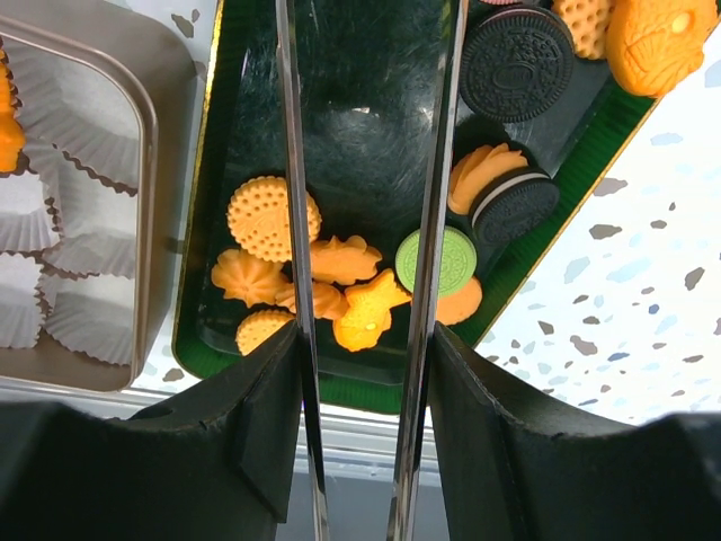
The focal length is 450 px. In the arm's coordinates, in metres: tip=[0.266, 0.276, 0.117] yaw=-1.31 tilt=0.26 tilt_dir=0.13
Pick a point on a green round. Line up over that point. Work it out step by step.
Green round: pixel (459, 250)
Going straight down, the gripper lands at: (360, 198)
Offset right in the image: about 0.054 m
Offset up in the image: about -0.028 m
Image right, in the arm's axes = (cos(yaw), sin(yaw)) = (cos(-1.31), sin(-1.31)) = (0.258, -0.966)
Image up, in the arm's axes = (-sin(yaw), cos(yaw)) = (0.966, 0.258)
Move = offset right * image right + offset up * image up = 0.054 * (0.258, -0.966) + (-0.028) * (0.966, 0.258) = (-0.013, -0.059) m
New position = tip + move = (0.266, 0.276) + (-0.013, -0.059) = (0.253, 0.217) m
Distance to move = sqrt((-0.013)^2 + (-0.059)^2) = 0.060 m
Lined up before moving (within 0.02 m)? 0.060 >= 0.02, so no
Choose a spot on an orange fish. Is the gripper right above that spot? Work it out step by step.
Orange fish: pixel (657, 36)
Going straight down, the gripper lands at: (360, 198)
Offset right in the image: about 0.110 m
Offset up in the image: about 0.080 m
Image right, in the arm's axes = (cos(yaw), sin(yaw)) = (cos(-1.31), sin(-1.31)) = (0.258, -0.966)
Image up, in the arm's axes = (-sin(yaw), cos(yaw)) = (0.966, 0.258)
Move = offset right * image right + offset up * image up = 0.110 * (0.258, -0.966) + 0.080 * (0.966, 0.258) = (0.106, -0.086) m
New position = tip + move = (0.266, 0.276) + (0.106, -0.086) = (0.372, 0.190) m
Distance to move = sqrt(0.106^2 + (-0.086)^2) = 0.136 m
Lined up (within 0.02 m)? 0.136 >= 0.02, so no
